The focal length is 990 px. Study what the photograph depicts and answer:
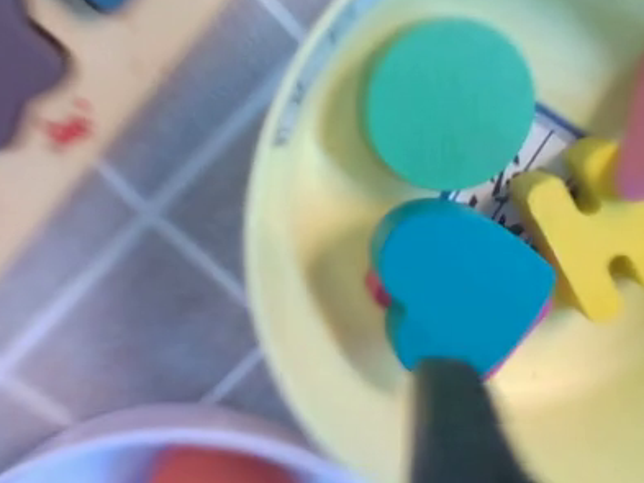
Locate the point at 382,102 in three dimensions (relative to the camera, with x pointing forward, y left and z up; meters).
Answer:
(0.198, -0.012, 0.028)

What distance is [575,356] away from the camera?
23.0cm

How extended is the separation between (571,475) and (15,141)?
5.19 inches

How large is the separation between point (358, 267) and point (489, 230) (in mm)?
34

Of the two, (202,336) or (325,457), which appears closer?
(325,457)

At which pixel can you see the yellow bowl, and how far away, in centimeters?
(313, 297), 21.8 centimeters

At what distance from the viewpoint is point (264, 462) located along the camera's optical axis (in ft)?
0.72

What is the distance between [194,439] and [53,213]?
0.06m

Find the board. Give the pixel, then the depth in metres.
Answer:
(167, 36), 0.205 metres

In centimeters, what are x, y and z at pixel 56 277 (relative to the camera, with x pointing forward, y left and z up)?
(21.6, 5.8, -0.8)

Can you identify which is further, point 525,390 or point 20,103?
point 525,390

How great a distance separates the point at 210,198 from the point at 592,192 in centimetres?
8.1

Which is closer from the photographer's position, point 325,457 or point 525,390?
point 325,457

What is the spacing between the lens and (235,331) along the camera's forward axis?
0.731 feet

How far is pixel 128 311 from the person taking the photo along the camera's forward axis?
0.719 ft

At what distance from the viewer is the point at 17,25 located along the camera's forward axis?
194mm

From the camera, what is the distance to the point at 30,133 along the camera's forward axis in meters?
0.20

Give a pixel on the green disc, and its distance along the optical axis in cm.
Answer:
(448, 105), 19.8 cm

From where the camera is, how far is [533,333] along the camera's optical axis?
0.23 meters

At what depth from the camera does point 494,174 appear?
201 millimetres
